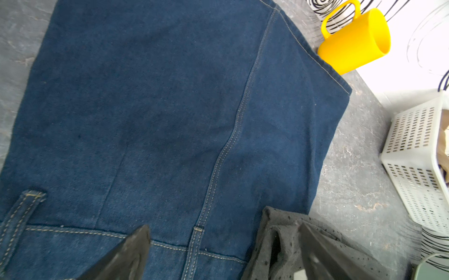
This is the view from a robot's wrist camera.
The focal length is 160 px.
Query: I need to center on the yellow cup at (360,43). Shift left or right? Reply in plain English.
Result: To line up with the yellow cup at (360,43), the gripper must shift right.
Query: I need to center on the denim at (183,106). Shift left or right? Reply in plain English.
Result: To line up with the denim at (183,106), the gripper must shift left.
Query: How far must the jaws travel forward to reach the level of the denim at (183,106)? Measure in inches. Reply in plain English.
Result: The approach depth from the fingertips to the denim at (183,106) is about 5.1 inches.
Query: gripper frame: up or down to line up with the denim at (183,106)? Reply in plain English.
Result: In the tool frame, pointing straight at the denim at (183,106) requires the gripper to move up.
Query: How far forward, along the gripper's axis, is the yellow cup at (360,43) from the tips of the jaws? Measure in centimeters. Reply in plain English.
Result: The forward distance from the fingertips along the gripper's axis to the yellow cup at (360,43) is 25.5 centimeters.
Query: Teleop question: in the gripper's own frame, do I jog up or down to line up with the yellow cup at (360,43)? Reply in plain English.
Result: For pointing at the yellow cup at (360,43), the required vertical shift in the end effector's frame is up.
